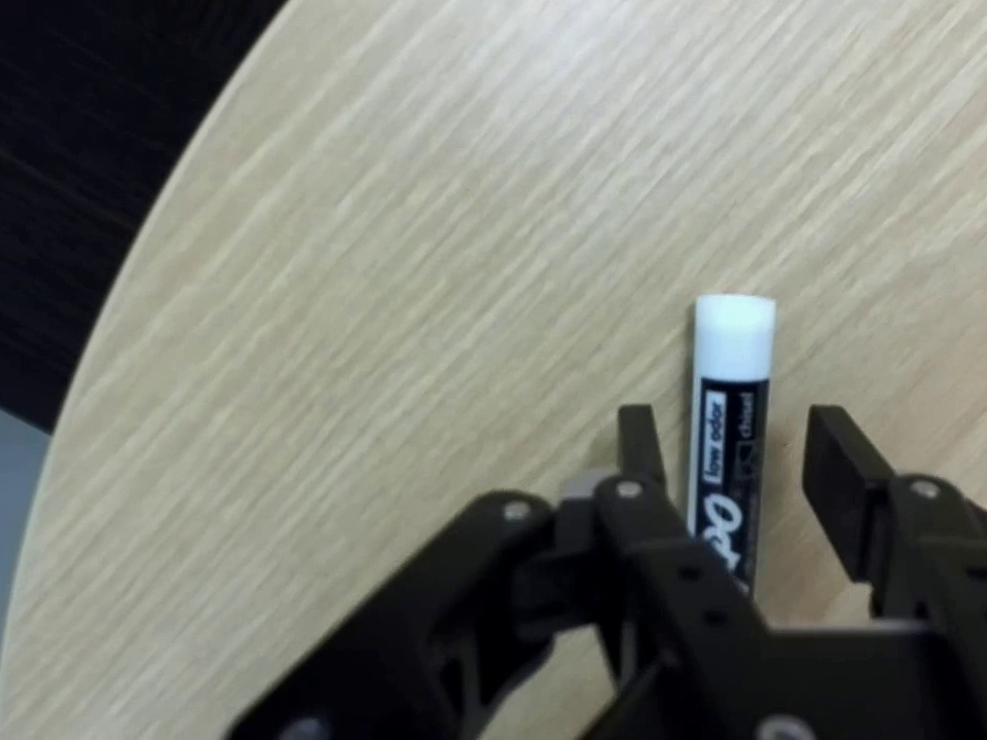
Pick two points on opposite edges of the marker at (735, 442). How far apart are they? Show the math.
Real size ≈ 1.7 cm
Edge pixels: (691, 441), (764, 444)
Size in the image = √((764 − 691)² + (444 − 441)²) = 73 px
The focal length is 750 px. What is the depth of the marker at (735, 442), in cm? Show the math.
Depth = focal length × real size ÷ size in the image = 750 × 1.7 ÷ 73 = 17.5 cm
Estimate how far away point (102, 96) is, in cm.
83.7
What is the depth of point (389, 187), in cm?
17.3
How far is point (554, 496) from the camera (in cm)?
18.9
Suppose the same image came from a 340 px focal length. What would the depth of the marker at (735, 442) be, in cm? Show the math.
Depth = focal length × real size ÷ size in the image = 340 × 1.7 ÷ 73 = 7.9 cm
